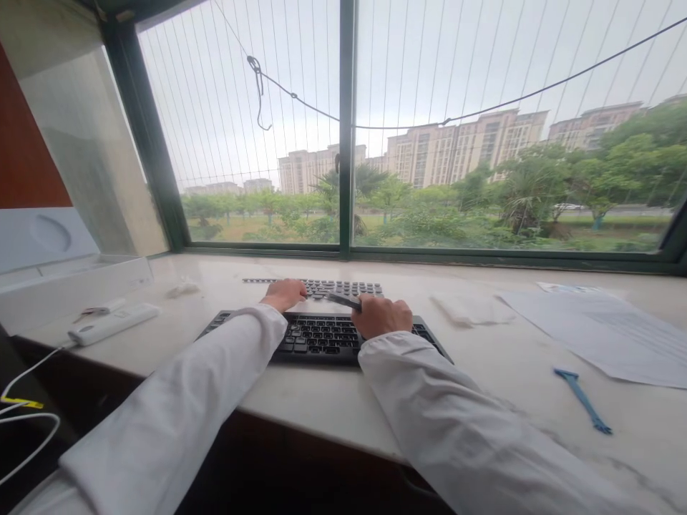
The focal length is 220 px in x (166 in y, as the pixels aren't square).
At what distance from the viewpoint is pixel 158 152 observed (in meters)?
0.883

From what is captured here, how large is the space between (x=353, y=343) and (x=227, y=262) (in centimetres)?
73.7

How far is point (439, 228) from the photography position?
5.293 metres

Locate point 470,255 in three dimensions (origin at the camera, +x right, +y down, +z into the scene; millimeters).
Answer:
(452, -8, 919)

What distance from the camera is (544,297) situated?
24.83 inches

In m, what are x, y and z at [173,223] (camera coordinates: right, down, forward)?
(-0.906, -0.240, 1.033)

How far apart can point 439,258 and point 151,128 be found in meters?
1.438

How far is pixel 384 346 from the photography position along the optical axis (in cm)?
31.3

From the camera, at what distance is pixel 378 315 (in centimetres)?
36.4

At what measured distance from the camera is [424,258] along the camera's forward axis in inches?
37.05

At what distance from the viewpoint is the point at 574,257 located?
0.896 m

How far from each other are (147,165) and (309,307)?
1198mm

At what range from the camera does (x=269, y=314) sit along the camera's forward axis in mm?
351

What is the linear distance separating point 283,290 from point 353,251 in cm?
52.5

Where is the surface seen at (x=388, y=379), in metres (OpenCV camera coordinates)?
(0.053, 0.200, 0.292)

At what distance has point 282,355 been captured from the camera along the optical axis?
0.349 metres
